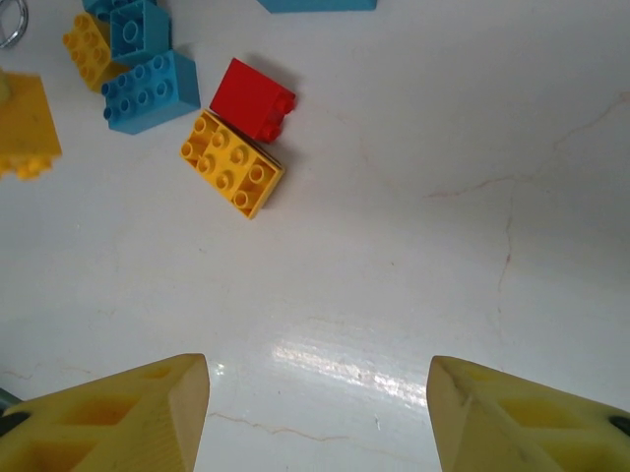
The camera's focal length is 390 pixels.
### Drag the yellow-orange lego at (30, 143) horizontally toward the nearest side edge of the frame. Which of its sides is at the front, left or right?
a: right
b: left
b

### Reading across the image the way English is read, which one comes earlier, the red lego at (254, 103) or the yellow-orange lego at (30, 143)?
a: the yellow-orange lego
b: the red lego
a

